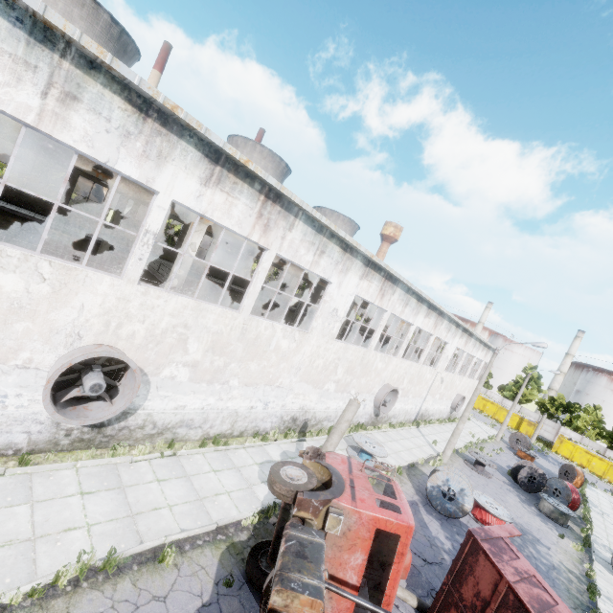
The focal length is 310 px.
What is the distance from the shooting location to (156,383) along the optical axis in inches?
400

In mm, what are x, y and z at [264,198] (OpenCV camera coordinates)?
(-1427, -3691, 10500)

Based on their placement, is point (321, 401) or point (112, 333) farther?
point (321, 401)

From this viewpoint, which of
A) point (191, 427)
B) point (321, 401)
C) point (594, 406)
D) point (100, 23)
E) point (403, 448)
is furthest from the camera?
point (100, 23)

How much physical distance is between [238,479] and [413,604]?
6443 mm

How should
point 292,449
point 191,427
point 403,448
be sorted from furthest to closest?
point 403,448, point 292,449, point 191,427

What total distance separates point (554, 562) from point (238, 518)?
1644 centimetres

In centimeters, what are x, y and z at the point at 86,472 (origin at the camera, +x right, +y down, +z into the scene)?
(-620, 469, 865)

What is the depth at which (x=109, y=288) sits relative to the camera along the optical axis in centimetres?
834

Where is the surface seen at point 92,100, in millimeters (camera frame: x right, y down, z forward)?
(-4791, -4619, 6859)

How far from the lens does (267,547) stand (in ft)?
27.7

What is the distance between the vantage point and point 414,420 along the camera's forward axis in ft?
92.0

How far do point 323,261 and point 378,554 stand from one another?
33.8 feet

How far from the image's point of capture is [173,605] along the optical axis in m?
6.49

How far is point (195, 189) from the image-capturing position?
893cm

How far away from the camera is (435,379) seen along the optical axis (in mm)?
28109

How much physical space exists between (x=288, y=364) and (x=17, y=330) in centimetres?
939

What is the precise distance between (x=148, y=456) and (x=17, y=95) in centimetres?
998

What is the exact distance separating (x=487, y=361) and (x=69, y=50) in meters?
44.1

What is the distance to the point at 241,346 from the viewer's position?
39.4ft

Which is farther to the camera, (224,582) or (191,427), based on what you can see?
(191,427)

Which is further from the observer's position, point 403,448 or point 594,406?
point 594,406

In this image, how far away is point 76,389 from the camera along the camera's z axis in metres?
8.50
